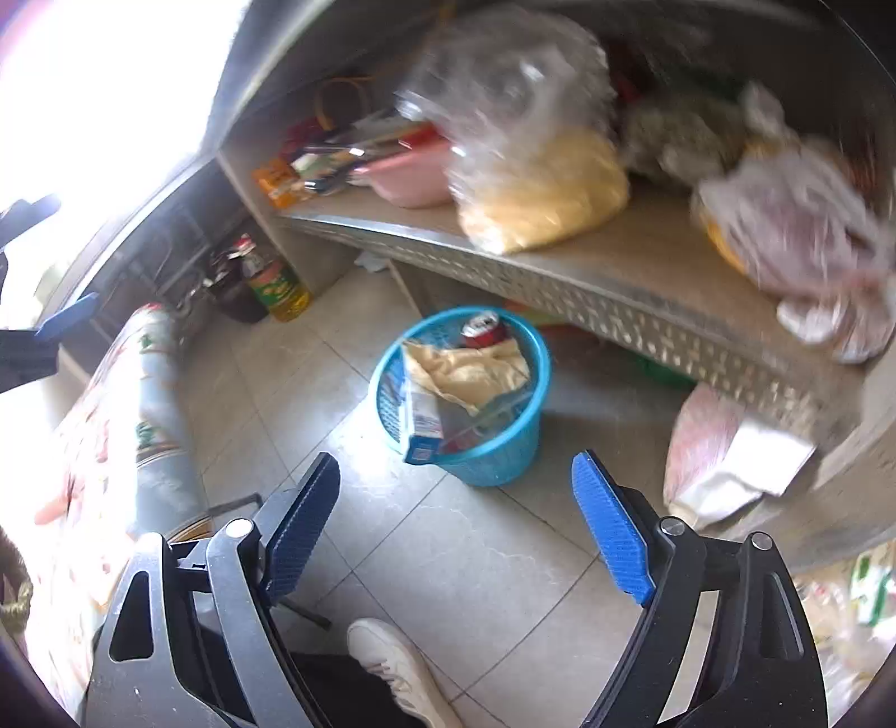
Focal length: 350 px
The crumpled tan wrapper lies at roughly 43.4cm from the camera.
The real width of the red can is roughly 6.2cm.
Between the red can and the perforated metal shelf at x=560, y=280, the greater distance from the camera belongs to the red can.
